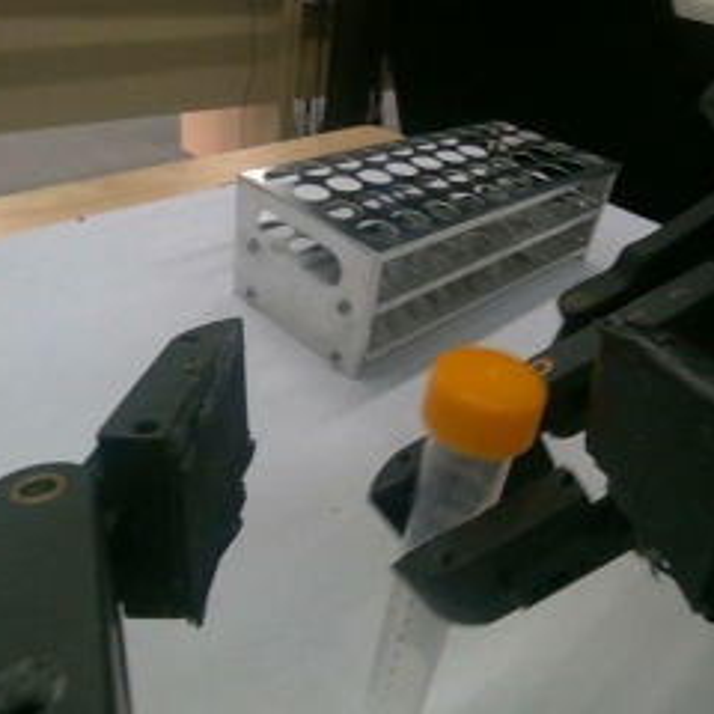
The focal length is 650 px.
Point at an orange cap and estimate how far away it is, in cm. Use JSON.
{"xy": [486, 391], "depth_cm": 11.8}
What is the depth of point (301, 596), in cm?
23.0
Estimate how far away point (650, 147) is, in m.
1.06
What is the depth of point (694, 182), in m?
1.01
